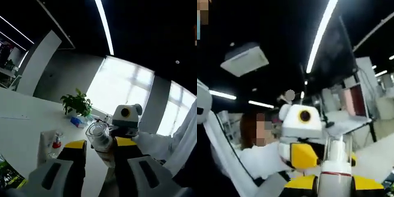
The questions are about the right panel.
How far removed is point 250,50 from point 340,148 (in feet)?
9.089

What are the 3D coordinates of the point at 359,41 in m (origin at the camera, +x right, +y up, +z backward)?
(1.870, 1.891, -3.378)

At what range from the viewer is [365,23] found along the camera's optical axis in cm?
249.6

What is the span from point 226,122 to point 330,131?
556.6 centimetres

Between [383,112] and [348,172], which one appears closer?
[348,172]

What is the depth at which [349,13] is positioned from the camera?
224.6 cm

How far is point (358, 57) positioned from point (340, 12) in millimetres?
2495

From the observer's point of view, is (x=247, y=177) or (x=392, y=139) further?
(x=392, y=139)

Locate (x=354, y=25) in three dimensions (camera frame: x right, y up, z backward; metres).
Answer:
(1.324, 1.976, -2.639)

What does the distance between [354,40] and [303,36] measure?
1.766m

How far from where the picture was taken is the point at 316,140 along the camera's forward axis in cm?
22.5

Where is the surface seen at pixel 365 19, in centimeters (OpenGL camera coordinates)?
(147.2, 204.3, -235.7)

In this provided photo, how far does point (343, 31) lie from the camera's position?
587mm

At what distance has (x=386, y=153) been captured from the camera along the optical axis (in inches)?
16.92

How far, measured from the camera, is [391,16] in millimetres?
1897

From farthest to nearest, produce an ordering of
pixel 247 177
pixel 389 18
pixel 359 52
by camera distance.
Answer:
pixel 359 52 > pixel 389 18 > pixel 247 177

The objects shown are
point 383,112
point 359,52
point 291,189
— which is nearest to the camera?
point 291,189

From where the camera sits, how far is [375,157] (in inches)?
18.02

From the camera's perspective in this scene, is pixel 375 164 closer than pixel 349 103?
Yes

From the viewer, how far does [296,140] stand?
0.709 feet

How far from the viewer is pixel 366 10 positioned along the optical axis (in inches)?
80.24

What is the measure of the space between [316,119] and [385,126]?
334.4 cm

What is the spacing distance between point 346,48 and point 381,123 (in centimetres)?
339.0
